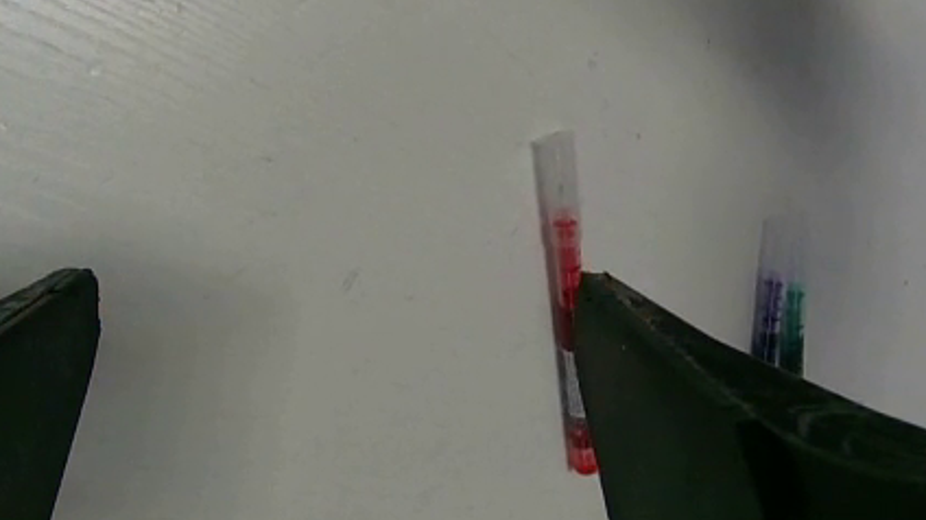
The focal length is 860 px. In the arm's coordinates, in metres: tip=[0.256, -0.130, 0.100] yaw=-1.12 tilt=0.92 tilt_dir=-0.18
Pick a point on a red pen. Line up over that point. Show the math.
Red pen: pixel (555, 154)
Where the gripper would land: (130, 207)
Offset right in the image: about 0.156 m
Offset up in the image: about 0.001 m
Image right, in the arm's axes = (cos(yaw), sin(yaw)) = (cos(-1.12), sin(-1.12)) = (0.436, -0.900)
Image up, in the arm's axes = (-sin(yaw), cos(yaw)) = (0.900, 0.436)
Move = offset right * image right + offset up * image up = 0.156 * (0.436, -0.900) + 0.001 * (0.900, 0.436) = (0.069, -0.140) m
New position = tip + move = (0.256, -0.130) + (0.069, -0.140) = (0.325, -0.270) m
Length of the move = sqrt(0.069^2 + (-0.140)^2) = 0.156 m
Lined up to begin with (within 0.02 m)? 0.156 >= 0.02, so no
